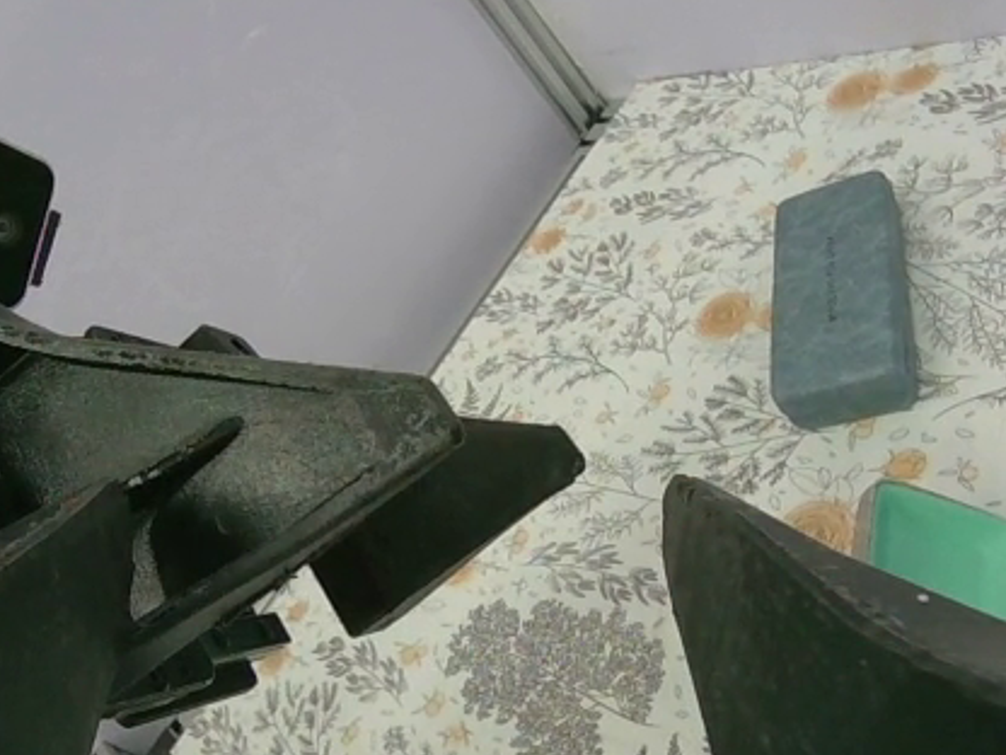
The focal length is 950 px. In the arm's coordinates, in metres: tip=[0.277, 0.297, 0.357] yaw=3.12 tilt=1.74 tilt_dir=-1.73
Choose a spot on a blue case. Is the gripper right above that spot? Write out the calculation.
Blue case: at (845, 356)
Going straight down, the gripper lands at: (390, 508)
Offset right in the image ≈ 0.065 m
Offset up in the image ≈ 0.293 m
Image right, in the arm's axes = (cos(yaw), sin(yaw)) = (cos(3.12), sin(3.12)) = (-1.000, 0.022)
Image up, in the arm's axes = (-sin(yaw), cos(yaw)) = (-0.022, -1.000)
Move = offset right × image right + offset up × image up = 0.065 × (-1.000, 0.022) + 0.293 × (-0.022, -1.000) = (-0.071, -0.292) m
Goal = tip + move = (0.277, 0.297) + (-0.071, -0.292) = (0.206, 0.005) m
Length of the move = √((-0.071)² + (-0.292)²) = 0.301 m
Lined up (within 0.02 m)? 0.301 ≥ 0.02, so no
